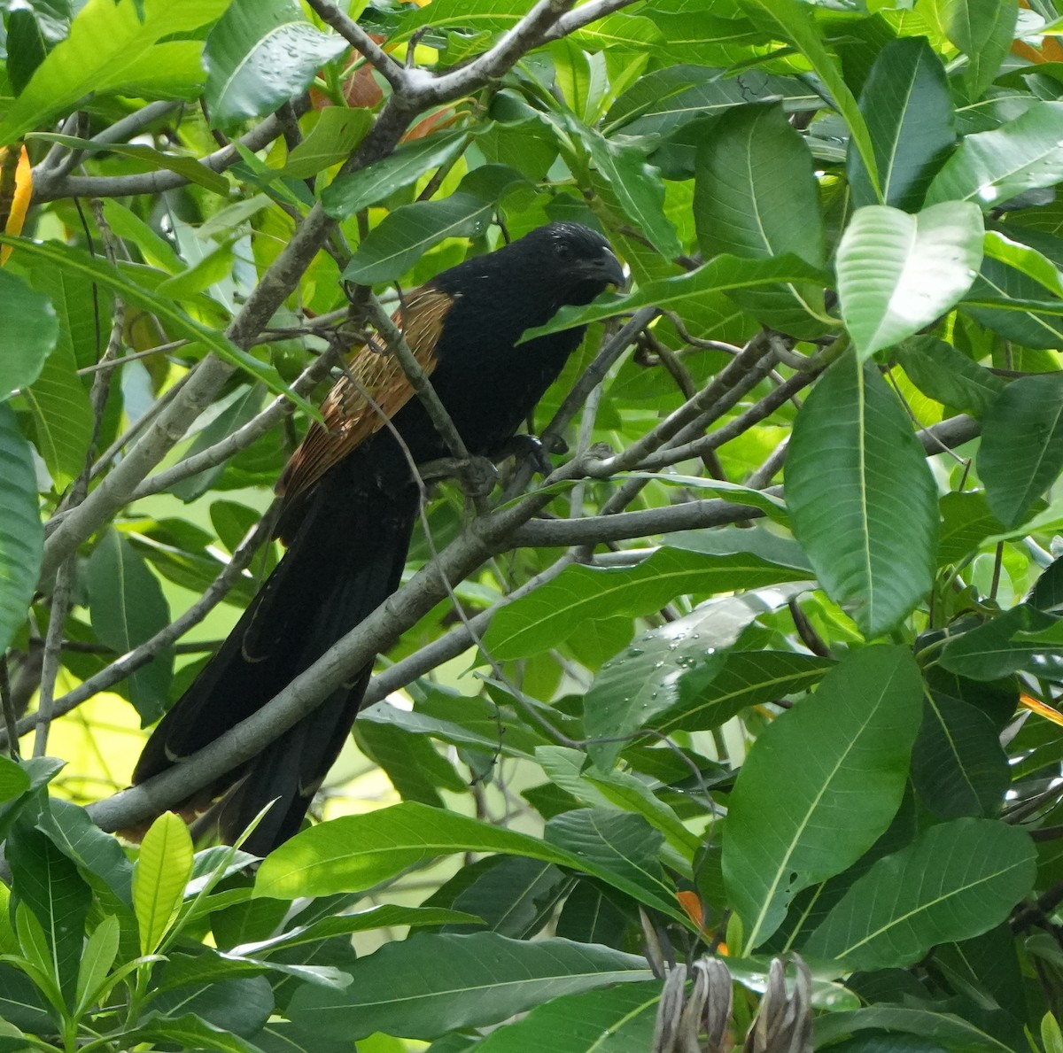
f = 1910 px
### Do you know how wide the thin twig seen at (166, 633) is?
about 0.9 cm

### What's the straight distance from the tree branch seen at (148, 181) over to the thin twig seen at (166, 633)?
about 26.7 cm

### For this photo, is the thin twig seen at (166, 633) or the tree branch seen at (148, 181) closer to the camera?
the tree branch

